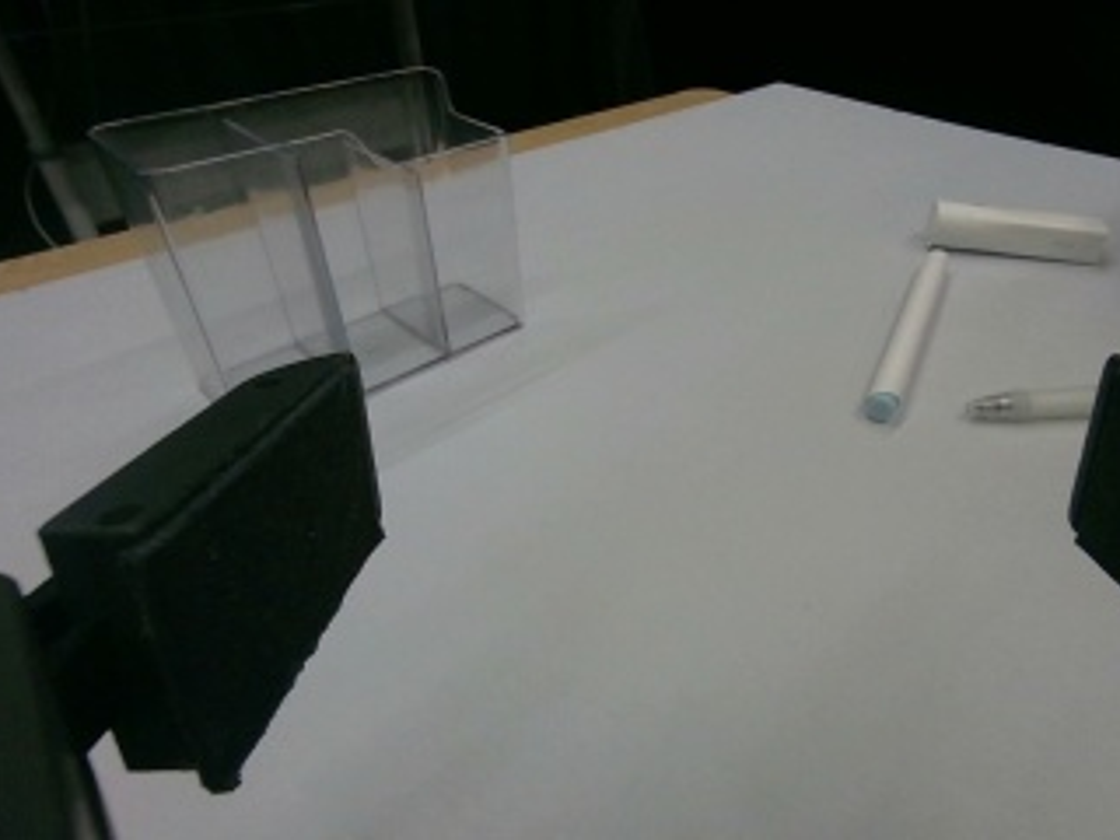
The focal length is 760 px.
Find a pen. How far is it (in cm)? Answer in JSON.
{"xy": [1041, 404], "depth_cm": 29.5}
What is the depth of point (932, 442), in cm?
28.4
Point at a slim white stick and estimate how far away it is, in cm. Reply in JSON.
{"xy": [922, 295], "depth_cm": 35.5}
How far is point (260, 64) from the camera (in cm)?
188.3
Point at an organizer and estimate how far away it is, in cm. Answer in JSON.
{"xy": [316, 201], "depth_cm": 25.8}
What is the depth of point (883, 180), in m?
0.508
